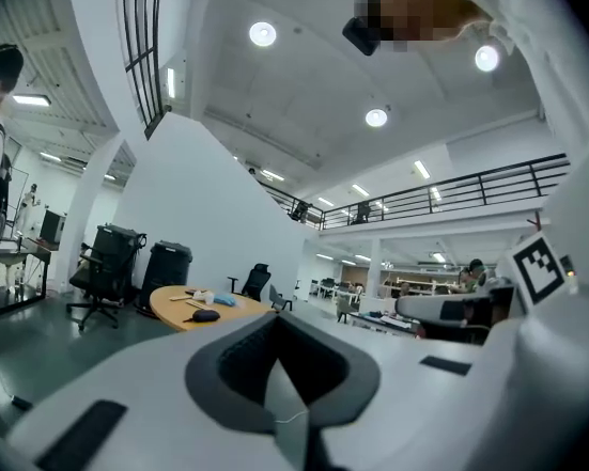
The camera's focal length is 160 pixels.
How far is the spot at pixel <308, 148> from the spot at pixel <214, 161> in cm? 448
what is distance of the spot at pixel <214, 161> to the camera
In cm, please. 270
What's the distance to the case located at <205, 315> from the camera position in cm? 73
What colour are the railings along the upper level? The railings are black.
How much greater is the camera distance to the spot at pixel <308, 148> than to the spot at pixel <199, 277> in cm? 359
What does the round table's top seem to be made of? It looks like wood or a wood-effect board.
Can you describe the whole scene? This is a wide, curved view of a large indoor workspace with white walls, a high ceiling with lights, and an upper level edged with railings. A round table with several small items on it stands near some office chairs, and more furniture can be seen further back. Part of the gripper fills the bottom of the view.
